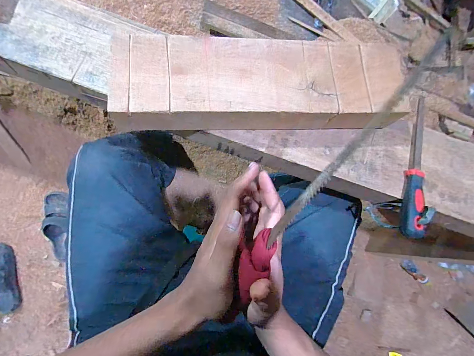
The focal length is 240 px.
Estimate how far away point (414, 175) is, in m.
0.372
